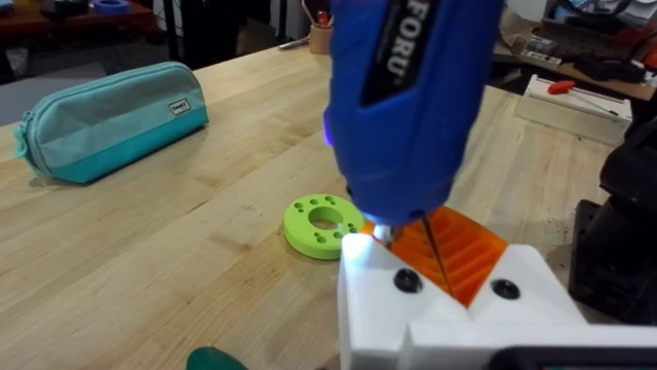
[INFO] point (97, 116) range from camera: 402mm
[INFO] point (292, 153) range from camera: 518mm
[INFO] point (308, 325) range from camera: 314mm
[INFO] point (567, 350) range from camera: 71mm
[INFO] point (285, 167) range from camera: 491mm
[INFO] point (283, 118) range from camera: 601mm
